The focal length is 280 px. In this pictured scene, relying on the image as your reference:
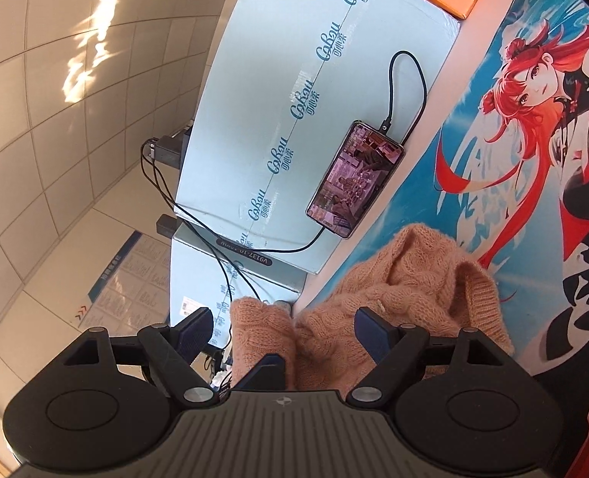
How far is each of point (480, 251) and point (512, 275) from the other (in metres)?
0.03

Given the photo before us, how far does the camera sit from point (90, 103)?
176.3cm

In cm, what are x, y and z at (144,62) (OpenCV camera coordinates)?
(-149.2, -180.3, 218.9)

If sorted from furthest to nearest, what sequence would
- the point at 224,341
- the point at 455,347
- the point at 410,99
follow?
the point at 224,341, the point at 410,99, the point at 455,347

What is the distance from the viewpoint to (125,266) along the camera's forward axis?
2.30m

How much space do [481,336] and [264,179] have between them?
36.8cm

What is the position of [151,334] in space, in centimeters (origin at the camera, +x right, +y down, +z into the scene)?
(-4.8, 3.2, 8.4)

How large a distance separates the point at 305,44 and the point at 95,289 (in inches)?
100.26

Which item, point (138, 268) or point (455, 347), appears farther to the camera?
point (138, 268)

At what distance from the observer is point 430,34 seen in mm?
262

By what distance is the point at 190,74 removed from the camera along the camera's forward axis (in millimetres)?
3297

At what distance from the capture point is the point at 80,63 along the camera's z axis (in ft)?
4.54

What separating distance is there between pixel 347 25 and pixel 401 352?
36.0 cm

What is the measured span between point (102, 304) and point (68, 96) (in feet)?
5.72

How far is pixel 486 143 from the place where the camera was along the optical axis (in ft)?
0.54

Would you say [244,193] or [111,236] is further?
[111,236]

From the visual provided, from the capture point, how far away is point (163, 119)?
3.30 m

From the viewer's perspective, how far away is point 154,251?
2.53 m

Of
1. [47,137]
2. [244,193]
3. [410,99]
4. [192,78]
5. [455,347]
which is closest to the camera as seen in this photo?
[455,347]

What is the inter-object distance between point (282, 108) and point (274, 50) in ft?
0.26

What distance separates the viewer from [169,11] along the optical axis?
2.00m

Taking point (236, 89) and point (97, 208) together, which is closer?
point (236, 89)

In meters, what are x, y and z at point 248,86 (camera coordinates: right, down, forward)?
(-0.059, -0.202, 0.338)
